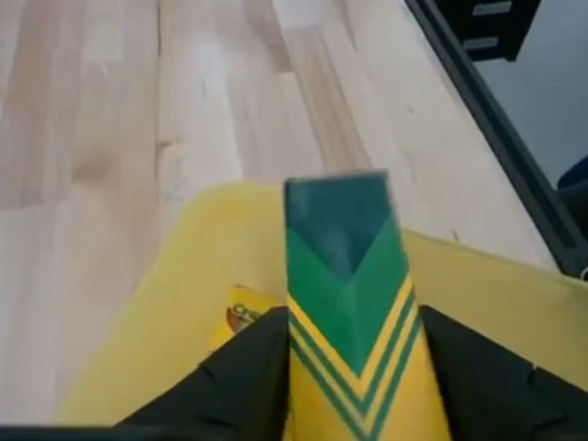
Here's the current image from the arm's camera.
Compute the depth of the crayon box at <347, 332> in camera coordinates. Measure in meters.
The crayon box at <347, 332> sits 0.083 meters from the camera.
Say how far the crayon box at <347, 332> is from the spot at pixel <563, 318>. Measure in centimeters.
The crayon box at <347, 332> and the spot at pixel <563, 318> sit about 12.0 centimeters from each other.
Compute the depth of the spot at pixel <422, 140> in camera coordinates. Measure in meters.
The z-distance from the camera to the spot at pixel <422, 140> is 0.280 meters.
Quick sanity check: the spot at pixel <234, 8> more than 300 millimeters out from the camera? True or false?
True
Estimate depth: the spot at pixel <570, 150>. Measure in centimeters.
The z-distance from the camera to the spot at pixel <570, 150> is 144.3 centimeters.
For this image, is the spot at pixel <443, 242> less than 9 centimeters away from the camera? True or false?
False
